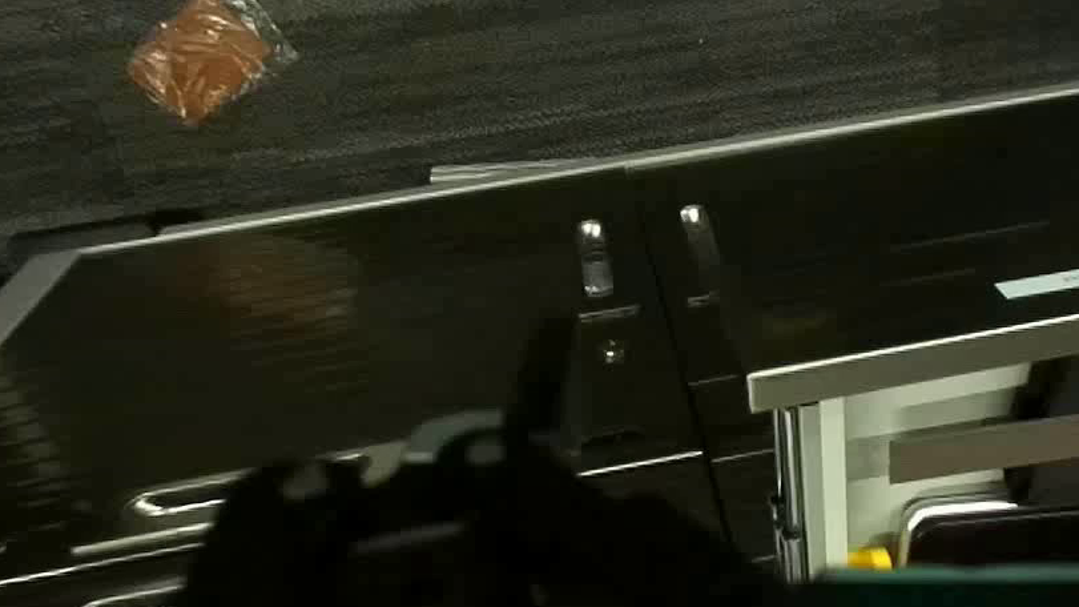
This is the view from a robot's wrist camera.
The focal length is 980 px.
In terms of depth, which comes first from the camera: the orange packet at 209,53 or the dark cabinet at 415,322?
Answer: The dark cabinet is in front.
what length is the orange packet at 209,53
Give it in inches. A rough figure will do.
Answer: Estimated 7 inches.
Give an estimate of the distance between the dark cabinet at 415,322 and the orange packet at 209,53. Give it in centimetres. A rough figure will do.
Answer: Just about 58 centimetres.
